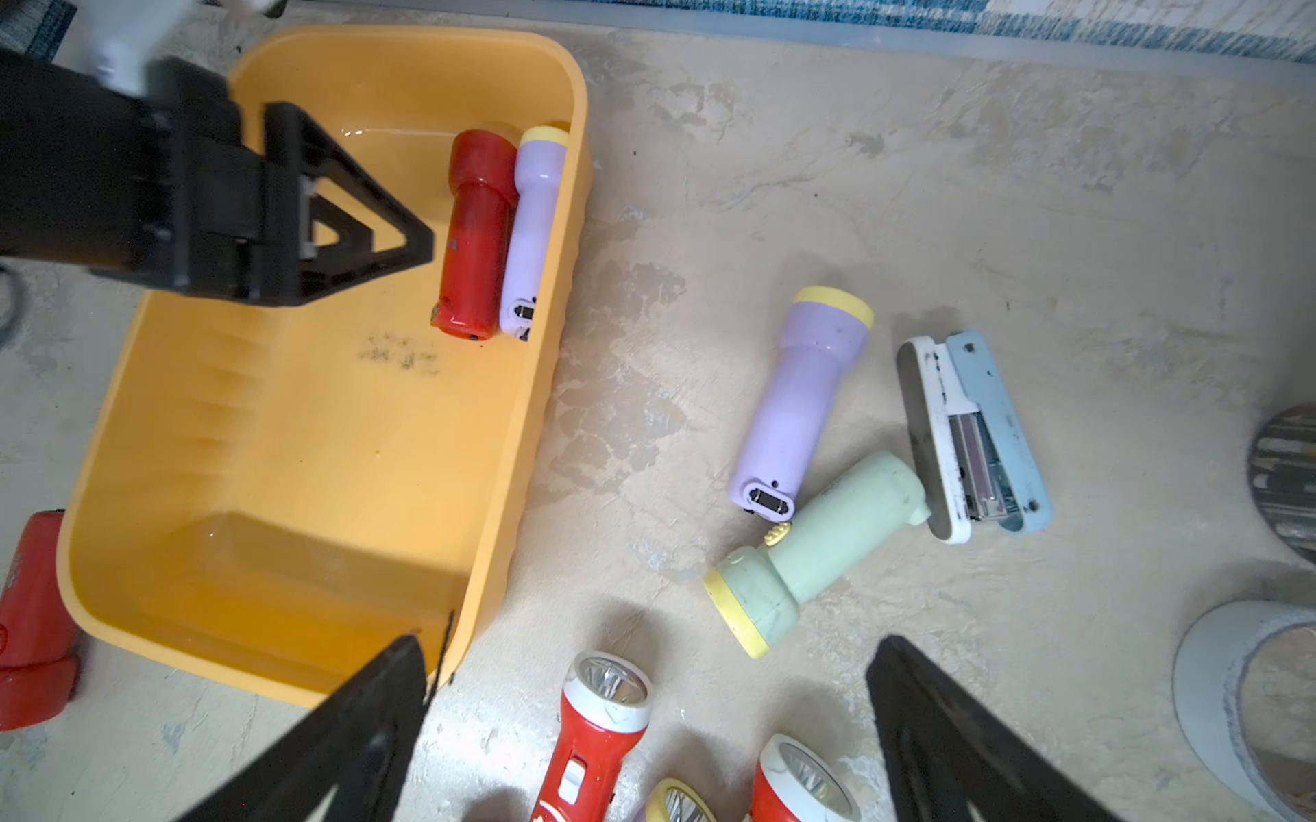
(1) Dragging the stapler seen at column 975, row 466 to the left in the image: toward the centre or away from the centre?
[A] toward the centre [B] away from the centre
Solution: A
(2) If someone accidentally deleted half the image and the part of the yellow storage box seen at column 299, row 494 vanished, which half went, right or left?
[A] right [B] left
Solution: B
(3) Moving the stapler seen at column 975, row 466 away from the photo's centre by pushing: which side is the pusher on, left or right?
[A] right [B] left
Solution: B
